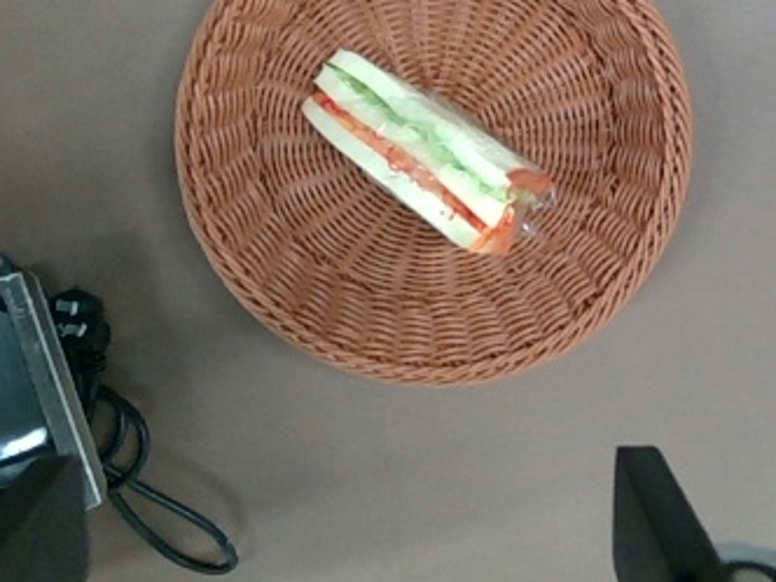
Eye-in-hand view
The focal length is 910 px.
Measure the sideways offset of the basket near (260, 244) from the jaws. Use inches. Just the number. Positive means left. 4.5
I need the approach-axis distance from the fingertips to the sandwich. Use inches. Just the number. 12.3
in gripper frame, up/down to the sandwich (inches)? Just the number. Use signs: + is down. -0.1
